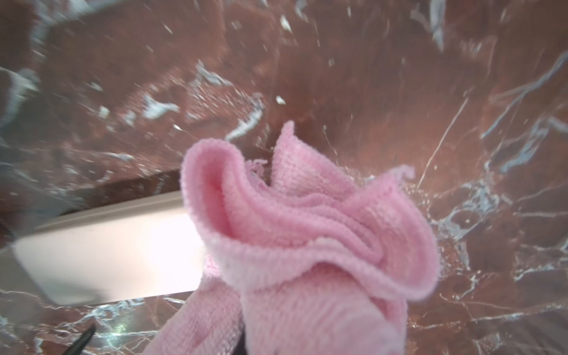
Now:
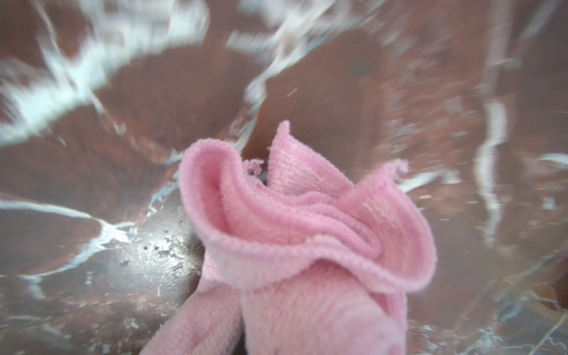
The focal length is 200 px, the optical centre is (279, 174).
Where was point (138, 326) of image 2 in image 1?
[75, 171]
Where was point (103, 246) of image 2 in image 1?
[22, 95]
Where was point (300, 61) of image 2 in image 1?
out of view
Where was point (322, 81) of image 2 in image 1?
out of view
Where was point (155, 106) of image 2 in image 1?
out of view
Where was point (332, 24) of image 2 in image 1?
out of view
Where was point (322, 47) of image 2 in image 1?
out of view
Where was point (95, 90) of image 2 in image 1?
out of view
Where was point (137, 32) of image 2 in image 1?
out of view
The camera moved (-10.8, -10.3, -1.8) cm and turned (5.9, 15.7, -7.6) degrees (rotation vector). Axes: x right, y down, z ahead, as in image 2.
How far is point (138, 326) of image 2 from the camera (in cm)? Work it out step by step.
Match in image 1: (75, 171)
Lens distortion: small, but non-square pixels can throw off triangulation
Estimated depth ≈ 12.7 cm
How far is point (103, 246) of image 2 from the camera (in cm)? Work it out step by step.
Match in image 1: (22, 95)
Lens distortion: small
Without the rotation = (22, 95) rotated by (-5.9, -15.7, 7.6) degrees = (-157, 27)
Shift in x = -157 − 103 = -260 px
Pixels from centre = -157 − 279 = -436 px
Depth = (focal length × move right − pixels from centre × move ahead) / shift = (200 × (-10.8) − (-436) × (-1.8)) / (-260) = (-2160 − 784.8) / (-260) = -2944.8 / (-260) = 11.3 cm
